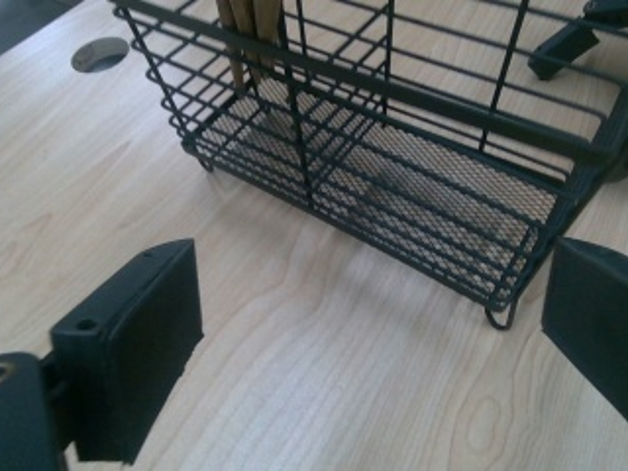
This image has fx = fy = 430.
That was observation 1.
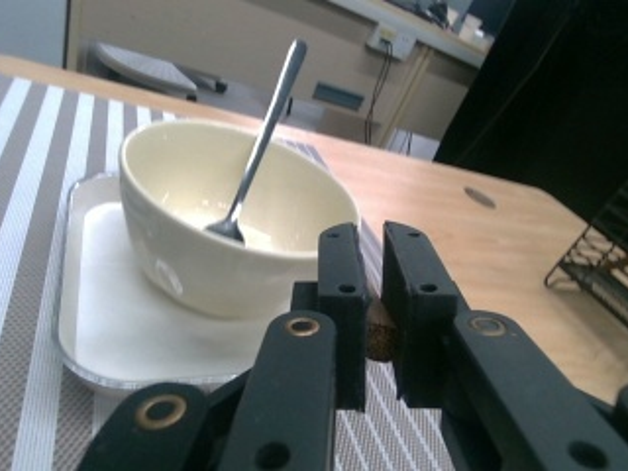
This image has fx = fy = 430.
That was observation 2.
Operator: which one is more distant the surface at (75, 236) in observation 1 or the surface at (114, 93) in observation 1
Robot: The surface at (114, 93) in observation 1.
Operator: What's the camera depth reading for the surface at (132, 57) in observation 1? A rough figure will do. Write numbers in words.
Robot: Three hundred sixty-two millimetres.
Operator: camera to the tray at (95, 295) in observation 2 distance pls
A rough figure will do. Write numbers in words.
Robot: Two hundred two millimetres.
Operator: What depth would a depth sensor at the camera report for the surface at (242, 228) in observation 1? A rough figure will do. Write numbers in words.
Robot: Two hundred fifty-seven millimetres.
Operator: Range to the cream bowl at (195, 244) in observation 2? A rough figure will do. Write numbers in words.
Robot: One hundred sixty-eight millimetres.
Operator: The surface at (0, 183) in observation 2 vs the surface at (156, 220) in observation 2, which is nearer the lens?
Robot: The surface at (156, 220) in observation 2.
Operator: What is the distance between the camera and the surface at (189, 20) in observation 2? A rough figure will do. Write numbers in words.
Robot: One thousand three hundred forty-four millimetres.
